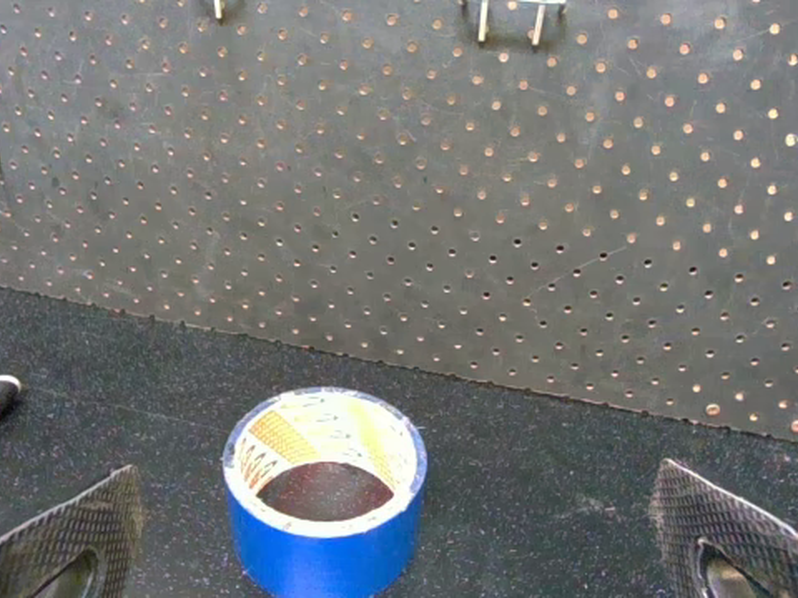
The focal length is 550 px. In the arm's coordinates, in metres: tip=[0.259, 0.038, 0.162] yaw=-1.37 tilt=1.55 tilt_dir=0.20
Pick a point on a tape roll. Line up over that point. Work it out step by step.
Tape roll: at (326, 492)
Where the gripper would land: below the picture
Error right in the picture: about -0.028 m
Error up in the picture: about 0.127 m
Picture right, in the arm's axes = (cos(yaw), sin(yaw)) = (cos(-1.37), sin(-1.37)) = (0.199, -0.980)
Picture up, in the arm's axes = (-sin(yaw), cos(yaw)) = (0.980, 0.199)
Move = error right * picture right + error up * picture up = -0.028 * (0.199, -0.980) + 0.127 * (0.980, 0.199) = (0.119, 0.053) m
New position = tip + move = (0.259, 0.038) + (0.119, 0.053) = (0.378, 0.091) m
Distance to move = sqrt(0.119^2 + 0.053^2) = 0.130 m
Lined up before the move (within 0.02 m)? 0.130 >= 0.02, so no
